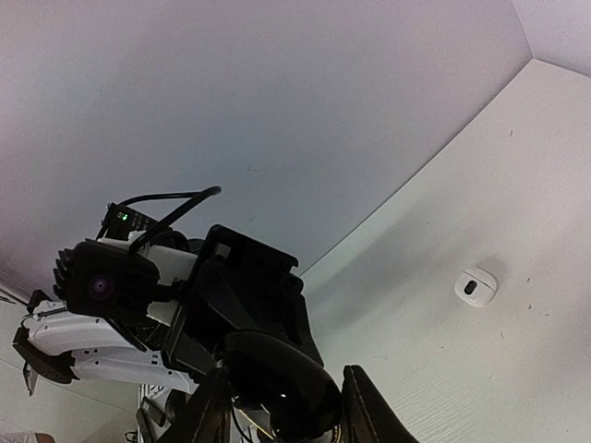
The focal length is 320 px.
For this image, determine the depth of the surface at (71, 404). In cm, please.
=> 133.8cm or so.
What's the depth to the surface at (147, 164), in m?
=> 0.433m from the camera.
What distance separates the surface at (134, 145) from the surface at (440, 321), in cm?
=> About 49.0cm.
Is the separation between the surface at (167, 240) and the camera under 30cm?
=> yes
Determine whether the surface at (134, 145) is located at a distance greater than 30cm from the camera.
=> yes
